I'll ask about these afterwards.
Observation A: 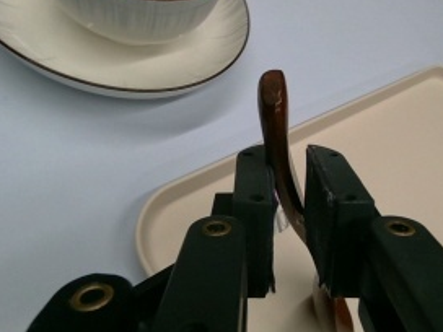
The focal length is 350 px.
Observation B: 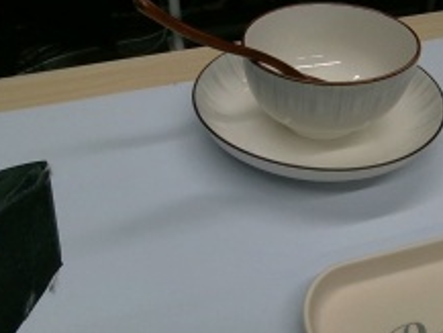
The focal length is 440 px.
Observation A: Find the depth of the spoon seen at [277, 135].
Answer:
95 mm
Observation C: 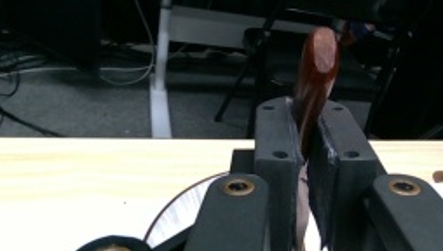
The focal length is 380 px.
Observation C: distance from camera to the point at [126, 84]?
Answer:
1705 mm
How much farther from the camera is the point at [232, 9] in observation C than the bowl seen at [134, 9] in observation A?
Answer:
1536 mm
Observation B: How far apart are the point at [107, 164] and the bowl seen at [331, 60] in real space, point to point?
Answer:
183 mm
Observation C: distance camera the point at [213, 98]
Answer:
1704 mm
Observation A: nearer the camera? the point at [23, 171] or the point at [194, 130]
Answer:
the point at [23, 171]
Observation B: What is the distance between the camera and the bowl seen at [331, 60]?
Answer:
333 mm
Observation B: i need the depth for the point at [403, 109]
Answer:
324 mm
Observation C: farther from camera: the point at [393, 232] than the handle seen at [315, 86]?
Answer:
nope
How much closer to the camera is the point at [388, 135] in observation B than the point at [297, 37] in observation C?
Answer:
1005 mm
